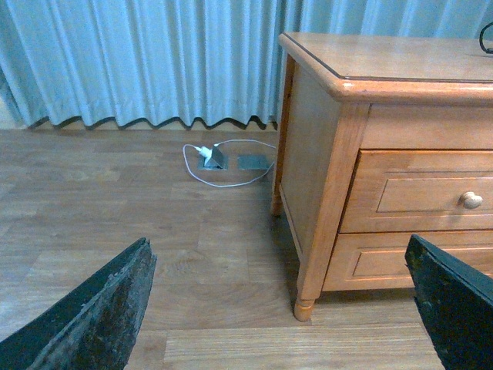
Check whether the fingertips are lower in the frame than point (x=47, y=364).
no

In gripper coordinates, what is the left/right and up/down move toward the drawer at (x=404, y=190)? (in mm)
right 230 / down 166

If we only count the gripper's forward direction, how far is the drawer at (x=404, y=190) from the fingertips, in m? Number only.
0.319

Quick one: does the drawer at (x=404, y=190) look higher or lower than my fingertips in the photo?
higher

